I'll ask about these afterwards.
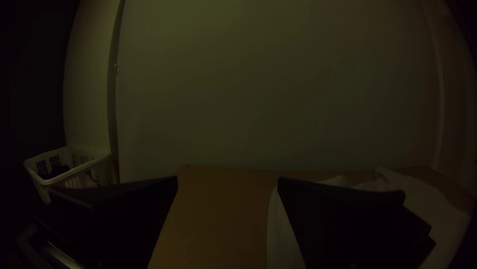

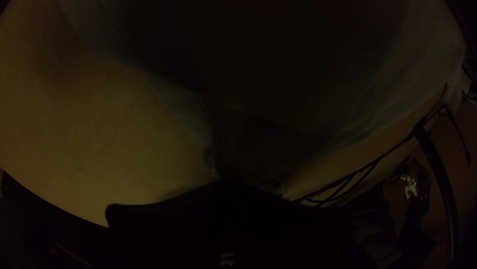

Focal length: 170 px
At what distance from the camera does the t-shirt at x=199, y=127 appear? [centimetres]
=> 8.1 cm
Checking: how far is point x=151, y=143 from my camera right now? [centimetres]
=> 8.3 cm
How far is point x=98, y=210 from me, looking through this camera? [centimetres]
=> 15.8 cm
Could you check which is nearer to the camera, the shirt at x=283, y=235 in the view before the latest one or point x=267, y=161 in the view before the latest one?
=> the shirt at x=283, y=235 in the view before the latest one
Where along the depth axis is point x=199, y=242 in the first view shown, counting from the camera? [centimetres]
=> 23.3 cm
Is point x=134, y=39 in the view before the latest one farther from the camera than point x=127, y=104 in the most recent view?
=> yes
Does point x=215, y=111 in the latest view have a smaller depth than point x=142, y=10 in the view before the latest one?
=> yes
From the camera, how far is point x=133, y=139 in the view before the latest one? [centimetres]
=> 65.1 cm
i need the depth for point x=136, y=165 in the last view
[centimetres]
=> 9.6 cm
